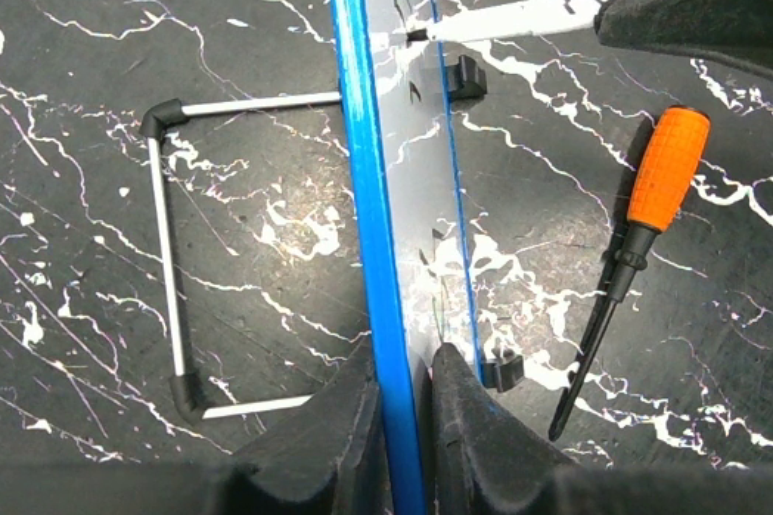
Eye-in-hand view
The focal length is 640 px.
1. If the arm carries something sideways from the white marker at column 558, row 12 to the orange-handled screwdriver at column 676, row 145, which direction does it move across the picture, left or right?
right
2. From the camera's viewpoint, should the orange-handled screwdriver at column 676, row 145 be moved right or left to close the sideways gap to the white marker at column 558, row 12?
left
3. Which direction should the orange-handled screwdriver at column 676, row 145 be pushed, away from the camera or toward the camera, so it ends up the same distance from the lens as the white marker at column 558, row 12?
toward the camera
